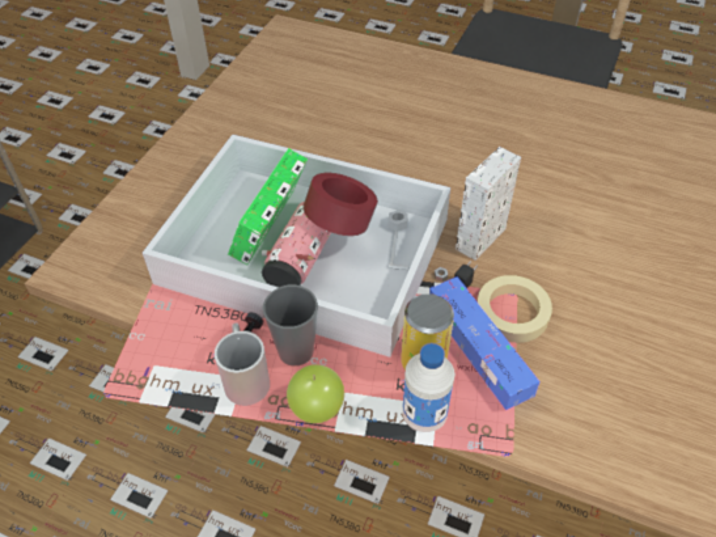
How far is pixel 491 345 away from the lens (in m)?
1.02

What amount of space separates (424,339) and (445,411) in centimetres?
10.0

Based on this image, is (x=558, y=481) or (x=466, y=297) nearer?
(x=558, y=481)

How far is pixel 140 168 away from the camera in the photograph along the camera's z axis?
1329mm

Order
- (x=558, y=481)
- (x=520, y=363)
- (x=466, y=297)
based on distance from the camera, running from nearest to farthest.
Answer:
(x=558, y=481)
(x=520, y=363)
(x=466, y=297)

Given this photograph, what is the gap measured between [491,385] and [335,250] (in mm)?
346

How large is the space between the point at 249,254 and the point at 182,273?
11.1 cm

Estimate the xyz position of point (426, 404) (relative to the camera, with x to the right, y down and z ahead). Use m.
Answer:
(0.087, 0.173, 0.917)

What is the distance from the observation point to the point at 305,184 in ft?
4.21

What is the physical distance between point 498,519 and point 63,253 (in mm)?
1094

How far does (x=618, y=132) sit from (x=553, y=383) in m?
0.60

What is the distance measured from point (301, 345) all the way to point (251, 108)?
635mm

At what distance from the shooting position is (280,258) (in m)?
1.09

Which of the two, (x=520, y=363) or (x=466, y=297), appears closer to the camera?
(x=520, y=363)

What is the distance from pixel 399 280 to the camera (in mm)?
1144

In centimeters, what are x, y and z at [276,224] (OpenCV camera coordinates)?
(-13.9, -7.5, 122.7)

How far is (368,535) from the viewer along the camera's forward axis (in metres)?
1.61

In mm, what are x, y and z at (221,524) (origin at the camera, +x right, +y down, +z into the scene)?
(-309, 580, 1624)

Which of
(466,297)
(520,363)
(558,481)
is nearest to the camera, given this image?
(558,481)

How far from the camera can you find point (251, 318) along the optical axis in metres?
1.07

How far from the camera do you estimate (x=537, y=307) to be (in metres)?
1.10

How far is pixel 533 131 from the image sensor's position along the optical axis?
4.565 ft
